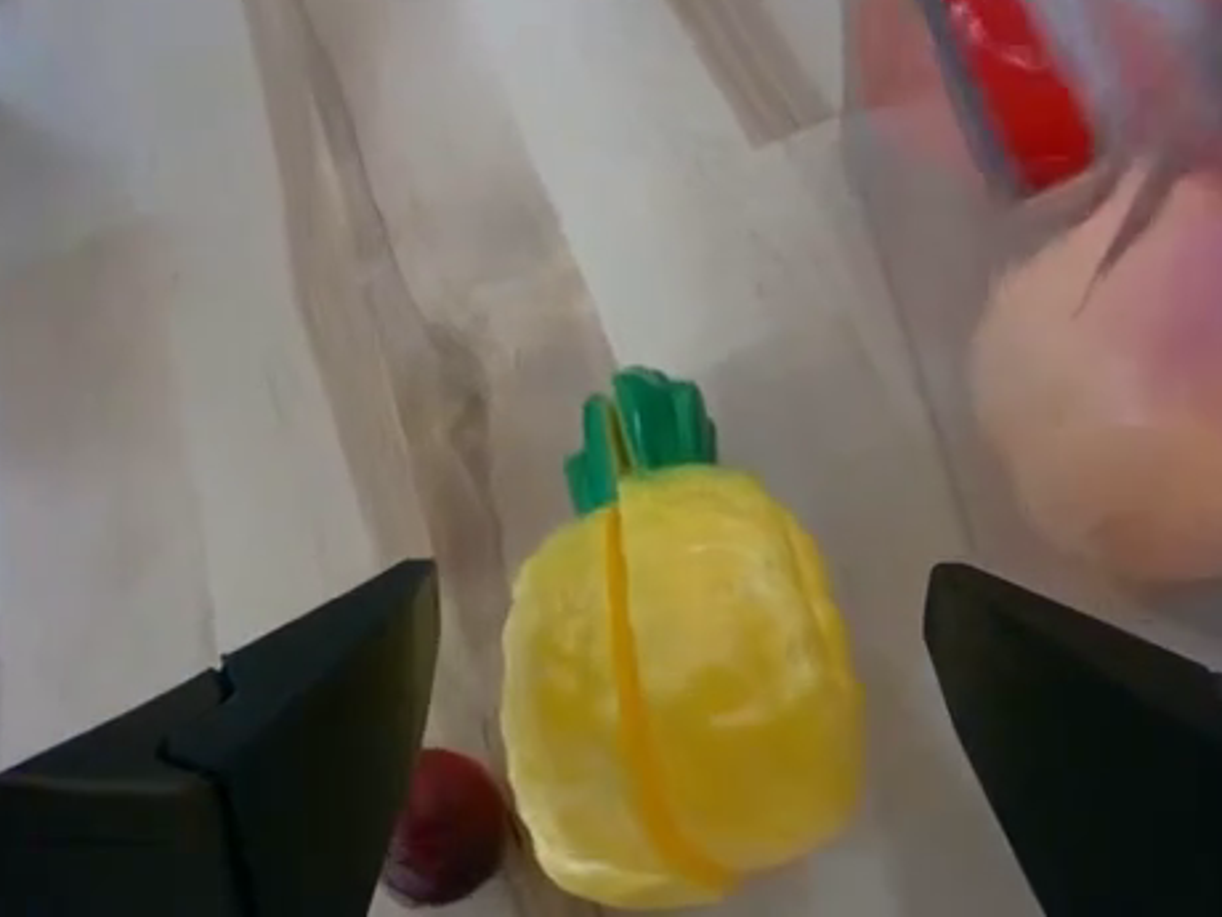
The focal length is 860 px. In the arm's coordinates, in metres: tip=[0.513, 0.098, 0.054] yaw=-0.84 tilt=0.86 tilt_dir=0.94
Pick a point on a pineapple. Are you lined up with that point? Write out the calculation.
Pineapple: pixel (678, 684)
Spot straight below the gripper: (687, 597)
Gap right in the picture ≈ 0.000 m
Gap up in the picture ≈ -0.012 m
Picture right, in the arm's axes = (cos(yaw), sin(yaw)) = (cos(-0.84), sin(-0.84)) = (0.667, -0.745)
Picture up, in the arm's axes = (-sin(yaw), cos(yaw)) = (0.745, 0.667)
Move = gap right * picture right + gap up * picture up = 0.000 * (0.667, -0.745) + (-0.012) * (0.745, 0.667) = (-0.009, -0.008) m
New position = tip + move = (0.513, 0.098) + (-0.009, -0.008) = (0.504, 0.090) m
Distance to move = sqrt((-0.009)^2 + (-0.008)^2) = 0.012 m
Lined up (within 0.02 m)? 0.012 < 0.02, so yes
